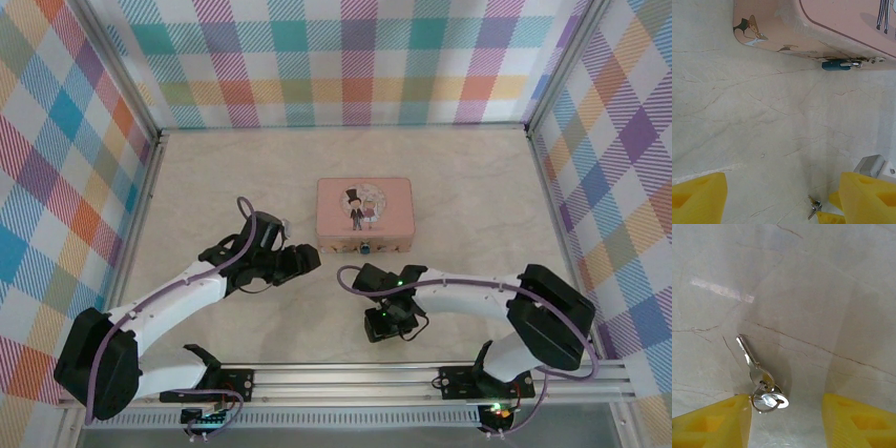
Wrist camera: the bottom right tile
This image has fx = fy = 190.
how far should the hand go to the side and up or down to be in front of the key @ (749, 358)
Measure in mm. Needs 17 millimetres left and 23 millimetres up to point at the key @ (749, 358).
